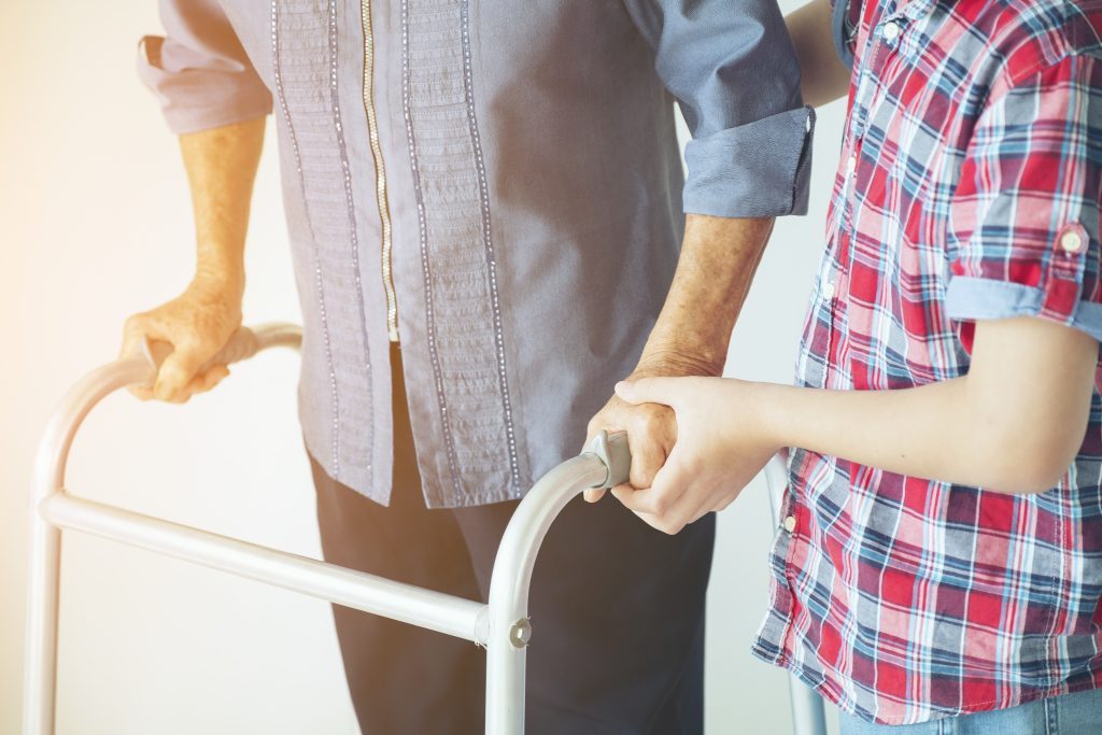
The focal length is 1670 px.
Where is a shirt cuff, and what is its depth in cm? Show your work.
Pixel: (199, 90)
Endpoints: (138, 67), (268, 113)
Span in pixels = sqrt((268 - 138)^2 + (113 - 67)^2) = 138 px
Physical span: about 12.0 cm
Distance from the camera = focal length * physical span / span in pixels = 1670 * 12.0 / 138 = 145.2 cm
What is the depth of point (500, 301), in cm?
123.7
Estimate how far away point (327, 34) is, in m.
1.23
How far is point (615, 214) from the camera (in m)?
1.24
